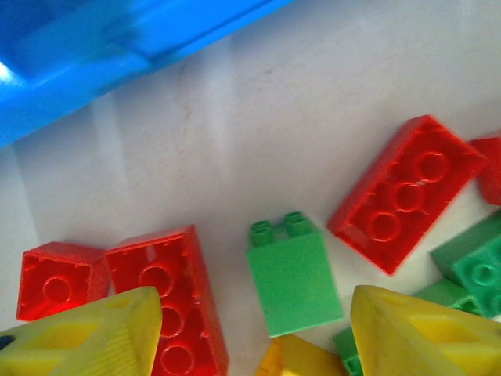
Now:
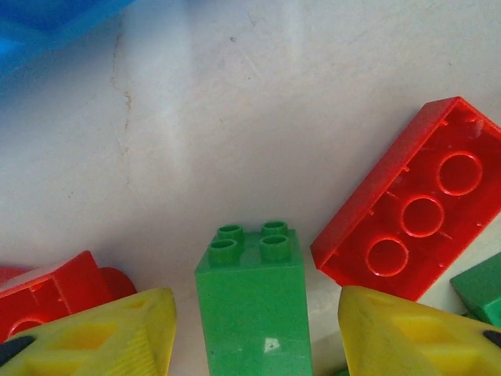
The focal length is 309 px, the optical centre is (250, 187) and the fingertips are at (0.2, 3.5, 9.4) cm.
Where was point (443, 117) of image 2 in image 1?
[418, 129]
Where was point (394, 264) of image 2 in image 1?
[389, 232]
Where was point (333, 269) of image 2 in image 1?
[346, 235]
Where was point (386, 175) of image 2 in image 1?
[380, 169]
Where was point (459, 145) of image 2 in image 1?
[430, 147]
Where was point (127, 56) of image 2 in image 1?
[189, 81]
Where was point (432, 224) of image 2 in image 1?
[414, 202]
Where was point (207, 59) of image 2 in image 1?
[249, 85]
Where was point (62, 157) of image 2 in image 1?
[132, 155]
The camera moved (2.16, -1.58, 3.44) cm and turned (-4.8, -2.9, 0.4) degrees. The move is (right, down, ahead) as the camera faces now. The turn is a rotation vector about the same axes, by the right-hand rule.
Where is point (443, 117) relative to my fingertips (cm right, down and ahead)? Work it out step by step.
Match in image 1: (418, 129)
Lens distortion: small
Without the rotation = (418, 129) rotated by (4.8, 2.9, -0.4) degrees = (442, 98)
Disparity in y = 98 - 117 = -19 px
Pixels from centre = 98 - 187 = -89 px
Depth = (focal length * move down - pixels from centre * move ahead) / disparity = (309 * (-1.58) - (-89) * 3.44) / (-19) = (-488.22 - (-306.16)) / (-19) = -182.06 / (-19) = 9.6 cm
Right of the camera = (x - centre x) * depth / focal length = (443 - 250) * 9.6 / 309 = 6.0 cm
Down from the camera = (y - centre y) * depth / focal length = (117 - 187) * 9.6 / 309 = -2.2 cm
Offset = (right, down, depth) - fingertips = (6.0, -2.2, 9.6) - (0.2, 3.5, 9.4) = (5.8, -5.7, 0.2) cm
If I closed now, would that point be between the fingertips? no
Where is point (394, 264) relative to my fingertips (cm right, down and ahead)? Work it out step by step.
Match in image 1: (389, 232)
Lens distortion: small
Without the rotation = (389, 232) rotated by (4.8, 2.9, -0.4) degrees = (407, 206)
Disparity in y = 206 - 264 = -58 px
Pixels from centre = 206 - 187 = 19 px
Depth = (focal length * move down - pixels from centre * move ahead) / disparity = (309 * (-1.58) - 19 * 3.44) / (-58) = (-488.22 - 65.36) / (-58) = -553.58 / (-58) = 9.5 cm
Right of the camera = (x - centre x) * depth / focal length = (394 - 250) * 9.5 / 309 = 4.4 cm
Down from the camera = (y - centre y) * depth / focal length = (264 - 187) * 9.5 / 309 = 2.4 cm
Offset = (right, down, depth) - fingertips = (4.4, 2.4, 9.5) - (0.2, 3.5, 9.4) = (4.2, -1.1, 0.1) cm
If I closed now, would that point be between the fingertips? maybe
